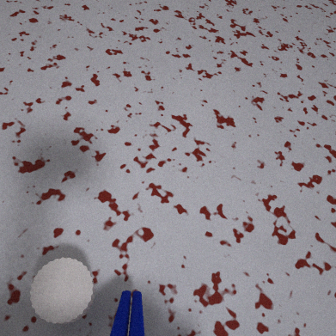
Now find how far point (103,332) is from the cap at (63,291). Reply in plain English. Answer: The distance from the cap at (63,291) to point (103,332) is 3.5 centimetres.
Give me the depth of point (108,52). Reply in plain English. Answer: Relative to the camera, point (108,52) sits at a depth of 24.0 centimetres.
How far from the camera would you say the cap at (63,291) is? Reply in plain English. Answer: The cap at (63,291) is at a depth of 11.6 centimetres.
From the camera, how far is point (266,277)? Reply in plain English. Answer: Point (266,277) sits 16.5 centimetres from the camera.
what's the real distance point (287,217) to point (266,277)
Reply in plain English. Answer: The actual distance between point (287,217) and point (266,277) is close to 4.6 centimetres.
